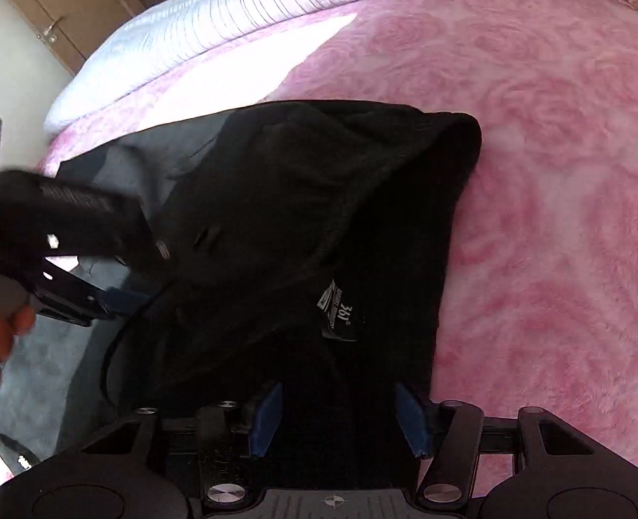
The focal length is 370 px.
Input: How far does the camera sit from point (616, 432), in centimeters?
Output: approx. 9.6 centimeters
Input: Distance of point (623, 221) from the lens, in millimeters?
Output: approx. 140 millimeters
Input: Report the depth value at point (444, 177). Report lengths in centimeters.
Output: approx. 18.6 centimeters
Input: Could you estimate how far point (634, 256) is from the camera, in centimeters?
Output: approx. 12.8 centimeters
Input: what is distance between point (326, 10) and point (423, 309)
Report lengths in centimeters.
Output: approx. 51.7 centimeters
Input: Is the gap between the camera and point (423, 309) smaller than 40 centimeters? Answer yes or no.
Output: yes
